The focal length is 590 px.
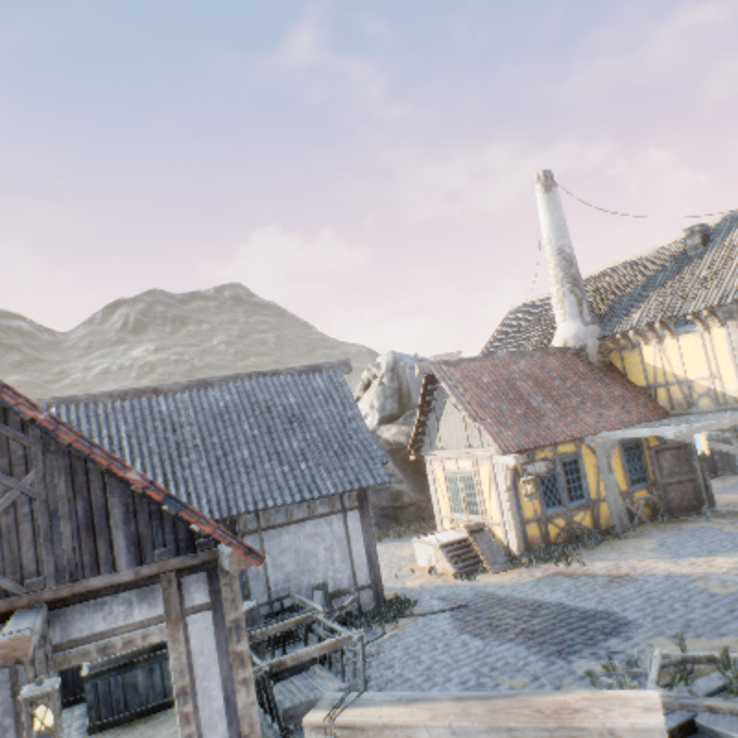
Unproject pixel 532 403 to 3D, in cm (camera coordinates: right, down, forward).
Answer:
(485, 104, 1754)

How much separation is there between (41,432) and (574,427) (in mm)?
14223

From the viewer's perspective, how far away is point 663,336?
18260mm

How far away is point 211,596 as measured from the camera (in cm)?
731

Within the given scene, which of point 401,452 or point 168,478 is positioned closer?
point 168,478

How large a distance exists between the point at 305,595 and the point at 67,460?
7.77 metres

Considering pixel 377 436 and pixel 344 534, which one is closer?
pixel 344 534

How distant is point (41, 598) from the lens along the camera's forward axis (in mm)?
6375

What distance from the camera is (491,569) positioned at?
1532 cm

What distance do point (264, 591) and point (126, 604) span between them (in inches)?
243

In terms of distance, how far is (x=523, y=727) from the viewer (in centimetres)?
234

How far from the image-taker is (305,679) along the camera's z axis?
10354 millimetres

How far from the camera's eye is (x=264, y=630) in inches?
410

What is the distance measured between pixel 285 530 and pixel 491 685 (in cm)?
561

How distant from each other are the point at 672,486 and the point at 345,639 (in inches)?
503

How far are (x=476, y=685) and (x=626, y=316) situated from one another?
45.4 ft

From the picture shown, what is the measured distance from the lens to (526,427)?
16.7m

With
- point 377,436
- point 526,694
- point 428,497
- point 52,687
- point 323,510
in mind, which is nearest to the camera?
point 526,694

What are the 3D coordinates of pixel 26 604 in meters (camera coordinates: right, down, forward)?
(-3.64, 2.51, 6.32)

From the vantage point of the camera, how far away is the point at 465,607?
13.0 metres

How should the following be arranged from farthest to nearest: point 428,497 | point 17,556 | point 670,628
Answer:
point 428,497 > point 670,628 > point 17,556

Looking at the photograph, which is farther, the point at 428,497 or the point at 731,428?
the point at 428,497

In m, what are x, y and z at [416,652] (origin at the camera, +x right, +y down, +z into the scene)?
(0.87, 5.28, 11.03)
